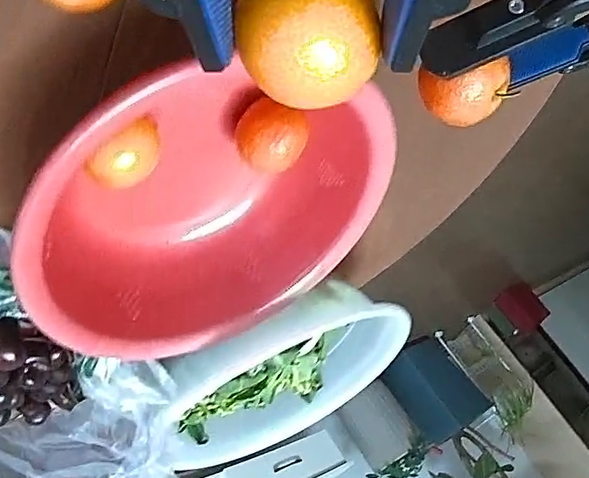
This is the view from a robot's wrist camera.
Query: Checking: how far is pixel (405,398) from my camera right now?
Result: 2.47 m
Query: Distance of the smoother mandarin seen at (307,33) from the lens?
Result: 0.11 m
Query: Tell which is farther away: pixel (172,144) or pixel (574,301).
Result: pixel (574,301)
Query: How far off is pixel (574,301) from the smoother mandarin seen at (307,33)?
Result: 4.16 m
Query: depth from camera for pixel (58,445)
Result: 0.28 m
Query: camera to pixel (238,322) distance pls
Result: 0.31 m
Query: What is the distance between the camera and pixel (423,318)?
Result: 2.50 m
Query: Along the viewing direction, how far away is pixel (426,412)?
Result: 2.36 m
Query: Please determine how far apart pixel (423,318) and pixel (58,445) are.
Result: 2.37 m
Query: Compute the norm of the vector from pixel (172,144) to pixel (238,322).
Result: 0.12 m
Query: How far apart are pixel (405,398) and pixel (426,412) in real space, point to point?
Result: 0.14 m
